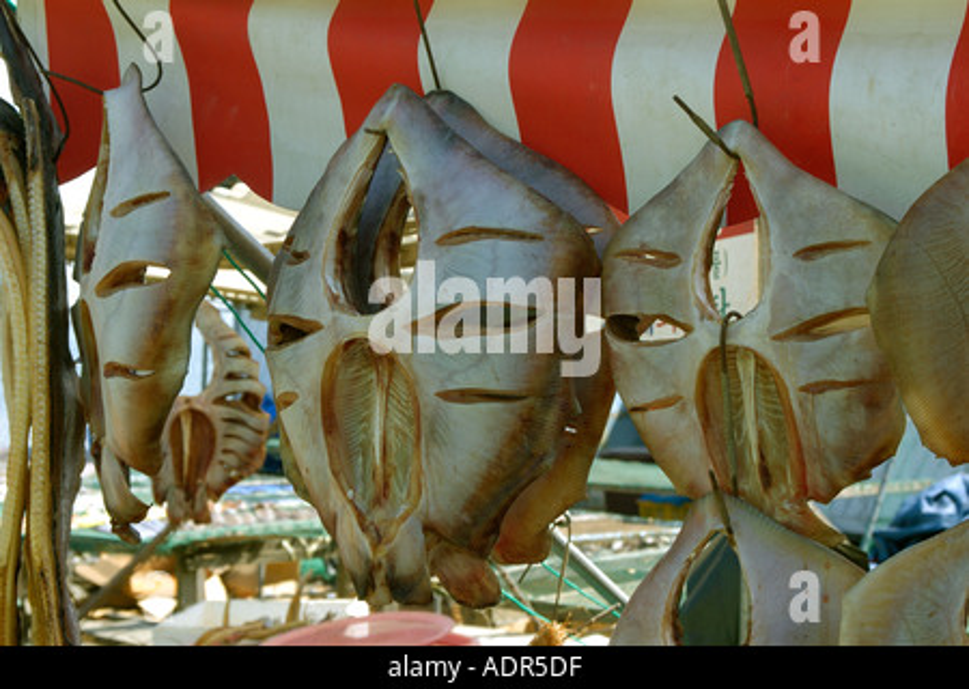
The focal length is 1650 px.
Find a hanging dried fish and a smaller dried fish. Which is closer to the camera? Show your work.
Hanging dried fish: at (138, 293), depth ≈ 154.1 cm
Smaller dried fish: at (214, 427), depth ≈ 252.5 cm
Comparison: 154.1 < 252.5
Closer to the camera: hanging dried fish
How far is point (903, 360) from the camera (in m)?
1.270
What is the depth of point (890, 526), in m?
3.246
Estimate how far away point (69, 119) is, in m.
1.754
